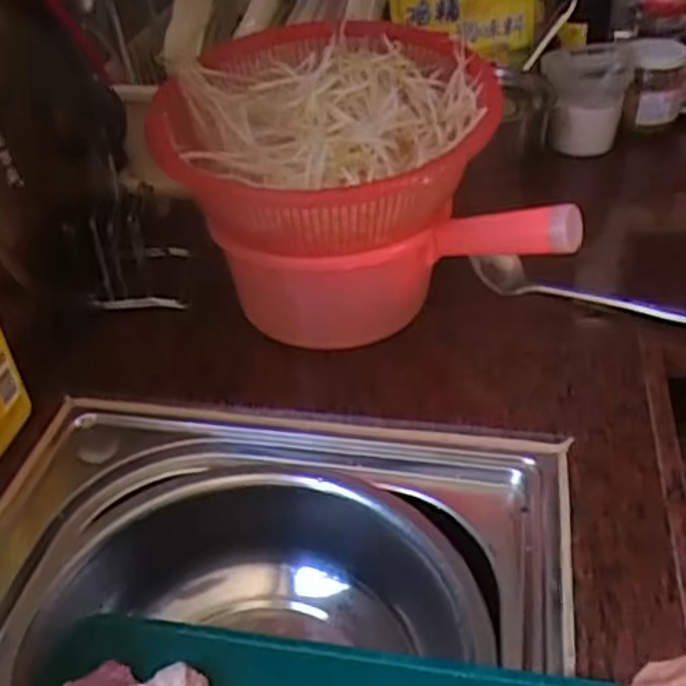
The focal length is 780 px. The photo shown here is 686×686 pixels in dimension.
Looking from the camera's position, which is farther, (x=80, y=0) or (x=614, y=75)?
(x=614, y=75)

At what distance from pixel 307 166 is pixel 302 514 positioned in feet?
0.902

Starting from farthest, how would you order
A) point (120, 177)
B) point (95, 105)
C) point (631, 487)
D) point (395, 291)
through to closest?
1. point (120, 177)
2. point (95, 105)
3. point (395, 291)
4. point (631, 487)

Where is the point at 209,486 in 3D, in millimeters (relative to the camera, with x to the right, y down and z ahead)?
(-109, 117, 628)

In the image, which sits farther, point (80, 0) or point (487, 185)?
point (487, 185)

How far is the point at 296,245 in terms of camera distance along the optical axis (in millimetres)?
601

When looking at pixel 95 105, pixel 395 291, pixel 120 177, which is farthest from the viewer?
pixel 120 177

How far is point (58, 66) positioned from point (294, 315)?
33.2cm

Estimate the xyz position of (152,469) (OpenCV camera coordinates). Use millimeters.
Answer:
(-156, 104, 634)

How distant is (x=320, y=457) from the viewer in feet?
2.092

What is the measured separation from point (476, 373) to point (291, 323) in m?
0.165

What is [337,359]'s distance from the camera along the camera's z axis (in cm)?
69.4

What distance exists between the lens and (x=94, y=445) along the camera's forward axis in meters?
0.648

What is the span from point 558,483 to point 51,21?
1.992 feet

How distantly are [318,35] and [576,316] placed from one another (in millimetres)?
349

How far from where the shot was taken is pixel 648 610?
48.9 cm

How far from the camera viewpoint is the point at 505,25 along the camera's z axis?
1.033 m

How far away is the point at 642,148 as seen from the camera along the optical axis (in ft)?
3.379

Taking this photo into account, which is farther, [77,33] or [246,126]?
[77,33]

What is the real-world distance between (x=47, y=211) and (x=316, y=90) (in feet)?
0.904

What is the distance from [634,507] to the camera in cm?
55.7

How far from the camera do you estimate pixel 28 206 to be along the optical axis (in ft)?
2.265

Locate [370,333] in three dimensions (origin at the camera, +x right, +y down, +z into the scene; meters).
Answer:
(0.024, -0.008, 0.690)
